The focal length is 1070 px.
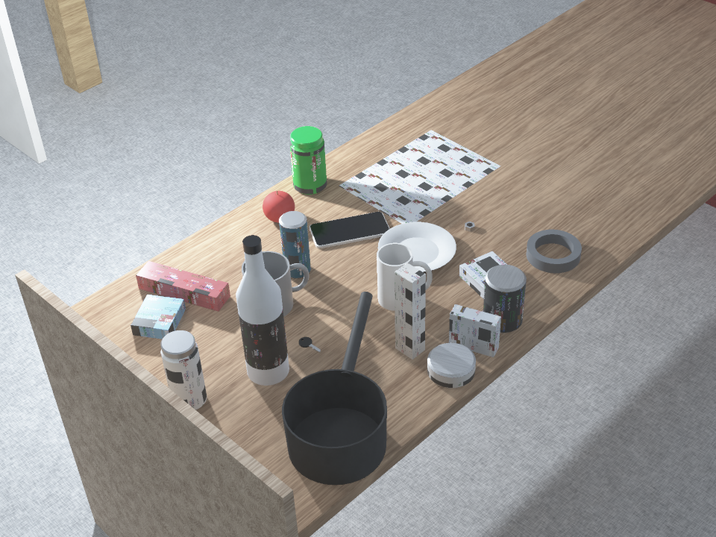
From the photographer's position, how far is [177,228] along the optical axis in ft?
10.690

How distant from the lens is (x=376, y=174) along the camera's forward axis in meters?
2.371

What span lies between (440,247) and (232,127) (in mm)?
1678

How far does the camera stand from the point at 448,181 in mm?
2341

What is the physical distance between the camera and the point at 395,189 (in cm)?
232.5

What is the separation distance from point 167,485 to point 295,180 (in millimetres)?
724

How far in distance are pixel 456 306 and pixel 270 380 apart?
357mm

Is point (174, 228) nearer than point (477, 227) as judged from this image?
No

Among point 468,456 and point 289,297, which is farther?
point 468,456

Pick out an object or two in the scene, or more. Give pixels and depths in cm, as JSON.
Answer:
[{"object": "can", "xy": [451, 365], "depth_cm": 187.6}, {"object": "jar", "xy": [183, 368], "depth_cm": 178.5}]

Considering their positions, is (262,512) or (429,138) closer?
(262,512)

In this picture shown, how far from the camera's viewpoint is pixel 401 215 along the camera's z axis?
2258 millimetres

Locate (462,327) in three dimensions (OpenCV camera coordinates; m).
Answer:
(0.186, 0.106, 1.922)

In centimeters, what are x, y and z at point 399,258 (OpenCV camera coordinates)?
(7.8, -1.9, 203.4)

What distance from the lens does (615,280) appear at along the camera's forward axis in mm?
3014

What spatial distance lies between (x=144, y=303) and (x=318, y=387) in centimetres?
42.9

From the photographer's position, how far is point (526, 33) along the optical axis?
4.090 meters

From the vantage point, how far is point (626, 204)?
7.412 feet
